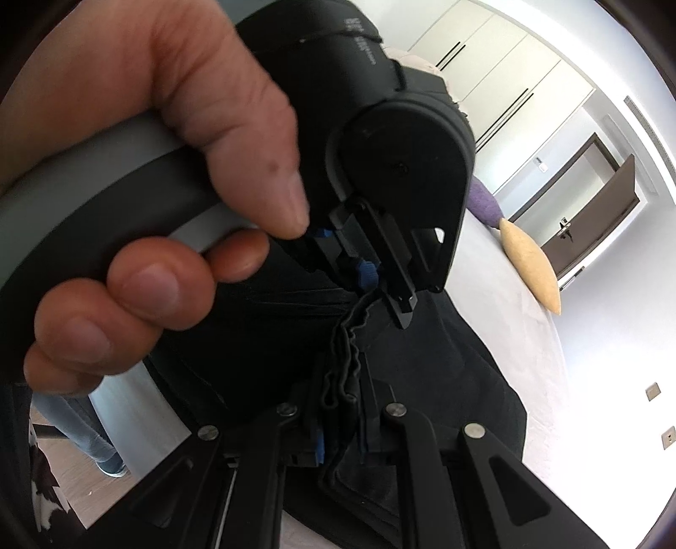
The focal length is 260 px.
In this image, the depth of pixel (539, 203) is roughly two hundred forty-four centimetres.
